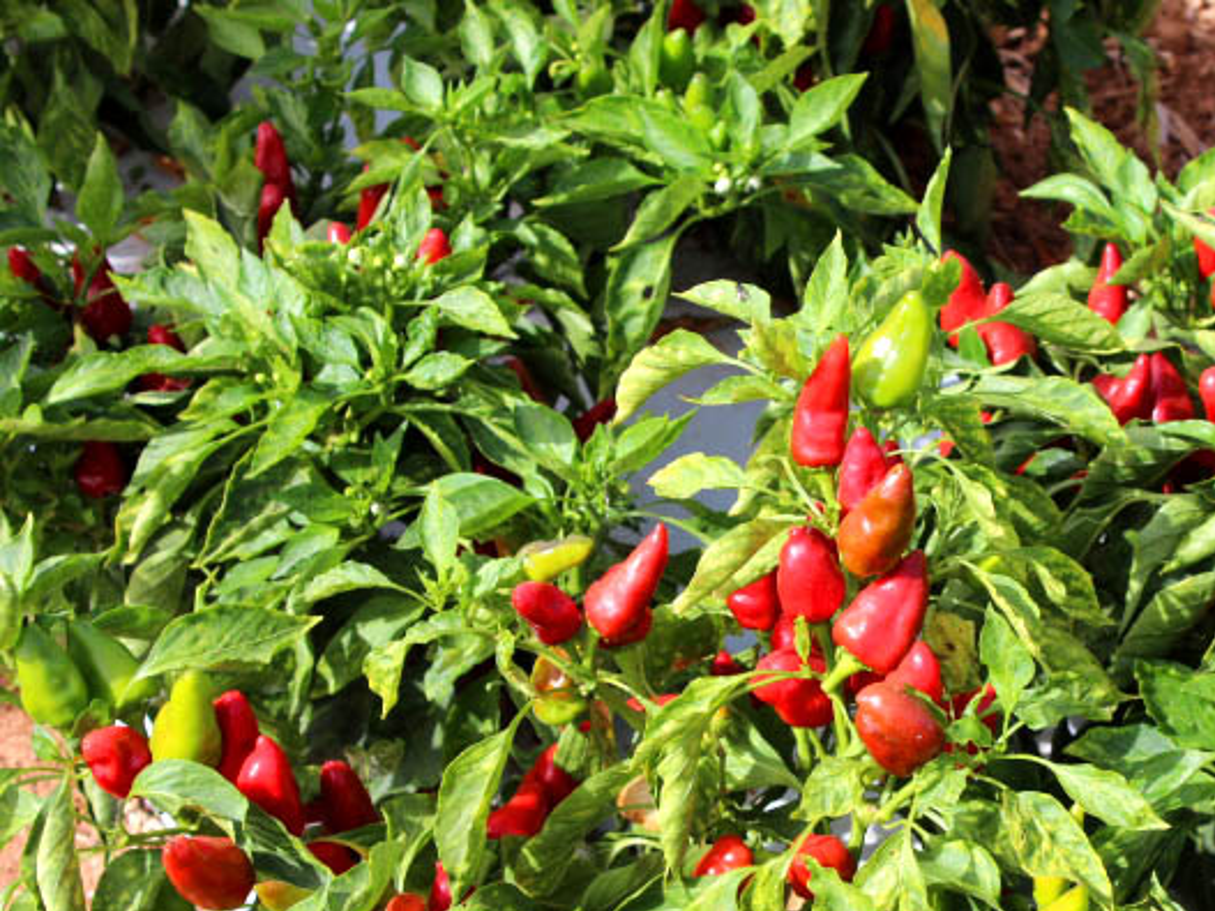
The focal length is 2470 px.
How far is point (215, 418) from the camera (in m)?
1.069
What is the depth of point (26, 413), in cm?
110.1
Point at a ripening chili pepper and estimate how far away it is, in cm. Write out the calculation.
Position in the image: (824, 409)
Opposite edges: (810, 467), (840, 335)
Size in pixels = sqrt((840 - 810)^2 + (467 - 335)^2) = 135 px
Actual size: about 4.8 cm
Depth = focal length * actual size / size in pixels = 2470 * 4.8 / 135 = 87.8 cm
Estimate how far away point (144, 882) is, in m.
0.961
